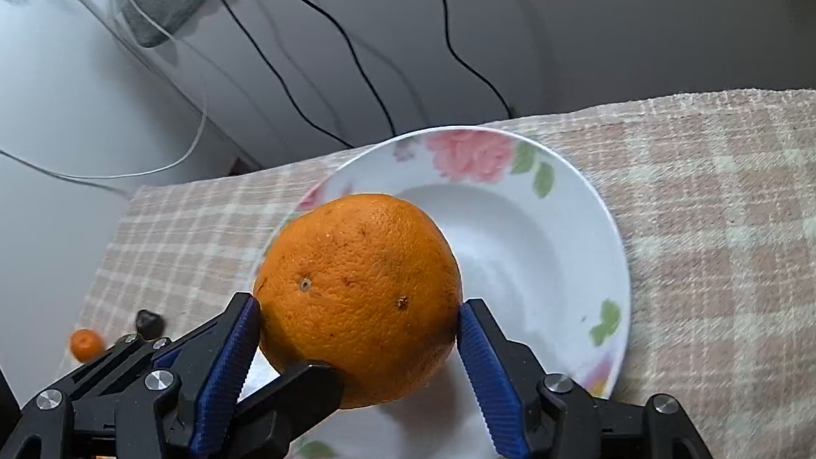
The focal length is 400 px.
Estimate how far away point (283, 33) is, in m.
0.420
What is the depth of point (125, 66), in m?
0.487
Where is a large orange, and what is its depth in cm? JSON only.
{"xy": [360, 283], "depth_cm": 10.8}
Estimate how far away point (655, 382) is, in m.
0.102
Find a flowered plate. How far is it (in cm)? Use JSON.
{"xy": [535, 242], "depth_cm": 14.8}
